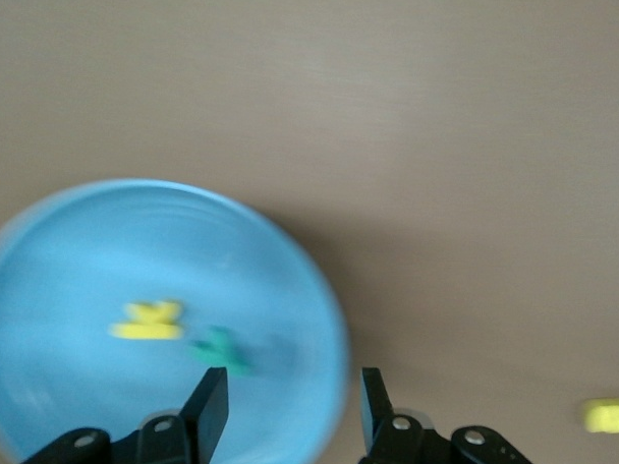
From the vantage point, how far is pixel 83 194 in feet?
0.638

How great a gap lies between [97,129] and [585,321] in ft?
0.981

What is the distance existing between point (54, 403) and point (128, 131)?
6.40 inches

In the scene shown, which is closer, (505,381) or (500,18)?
(500,18)

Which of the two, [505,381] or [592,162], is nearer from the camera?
[592,162]

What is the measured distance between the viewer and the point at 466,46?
20.1 centimetres

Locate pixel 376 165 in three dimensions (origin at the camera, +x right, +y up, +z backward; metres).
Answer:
(0.036, 0.036, -0.213)

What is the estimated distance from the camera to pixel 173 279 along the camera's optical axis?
8.64 inches

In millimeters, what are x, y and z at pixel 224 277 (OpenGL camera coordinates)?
(-47, -25, -218)

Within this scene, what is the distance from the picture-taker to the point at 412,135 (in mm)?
210

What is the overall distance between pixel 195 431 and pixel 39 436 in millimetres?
168

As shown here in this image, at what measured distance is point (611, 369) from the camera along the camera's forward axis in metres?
0.237

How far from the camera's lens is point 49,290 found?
21.7 cm

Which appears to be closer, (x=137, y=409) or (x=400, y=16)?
(x=400, y=16)

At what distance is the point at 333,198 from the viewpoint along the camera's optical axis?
0.217 metres

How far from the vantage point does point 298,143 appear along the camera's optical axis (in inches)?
8.31

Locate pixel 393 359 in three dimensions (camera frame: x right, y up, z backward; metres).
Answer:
(0.051, -0.077, -0.235)

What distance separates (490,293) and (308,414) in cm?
12.7

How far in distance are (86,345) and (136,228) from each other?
0.078m

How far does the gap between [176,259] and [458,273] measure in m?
0.159

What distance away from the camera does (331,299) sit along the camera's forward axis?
0.746 feet
